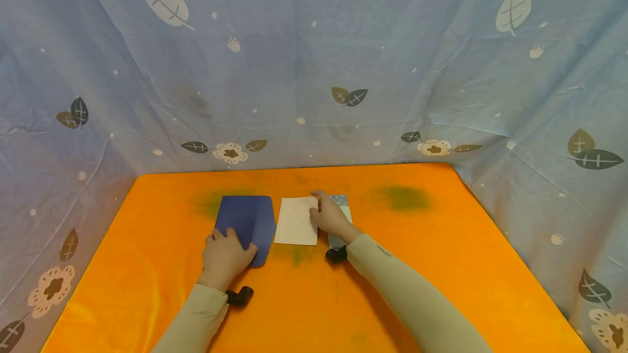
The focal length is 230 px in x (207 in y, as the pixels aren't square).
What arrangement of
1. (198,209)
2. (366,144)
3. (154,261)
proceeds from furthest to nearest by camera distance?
(366,144) → (198,209) → (154,261)

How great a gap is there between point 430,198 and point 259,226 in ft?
1.622

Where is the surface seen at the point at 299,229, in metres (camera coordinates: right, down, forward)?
(-0.034, 0.147, 0.574)

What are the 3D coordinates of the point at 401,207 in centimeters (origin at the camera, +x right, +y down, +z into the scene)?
(24.9, 9.5, 64.5)

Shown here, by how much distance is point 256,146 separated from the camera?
25.35 inches

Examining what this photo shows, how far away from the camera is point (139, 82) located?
46.5 centimetres

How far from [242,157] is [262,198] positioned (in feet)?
0.492

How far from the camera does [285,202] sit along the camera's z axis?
2.072 ft

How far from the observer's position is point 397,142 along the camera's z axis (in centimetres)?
69.6

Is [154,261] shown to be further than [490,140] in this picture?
No

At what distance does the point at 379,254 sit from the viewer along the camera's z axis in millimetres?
433

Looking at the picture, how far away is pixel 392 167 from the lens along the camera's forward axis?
75.6cm

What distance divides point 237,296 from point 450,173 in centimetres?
72.9

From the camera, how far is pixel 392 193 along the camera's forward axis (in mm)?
679

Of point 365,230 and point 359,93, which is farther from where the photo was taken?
point 365,230

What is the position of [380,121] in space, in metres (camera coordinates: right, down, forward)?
(0.185, -0.168, 0.623)

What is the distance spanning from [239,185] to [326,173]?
0.873 ft

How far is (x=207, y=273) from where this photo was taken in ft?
1.375

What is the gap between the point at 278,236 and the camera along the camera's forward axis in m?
0.564

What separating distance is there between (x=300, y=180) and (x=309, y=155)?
0.292ft

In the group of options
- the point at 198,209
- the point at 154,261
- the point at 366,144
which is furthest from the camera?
the point at 366,144

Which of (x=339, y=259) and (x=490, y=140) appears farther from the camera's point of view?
(x=490, y=140)

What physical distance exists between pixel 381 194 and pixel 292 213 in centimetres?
27.1
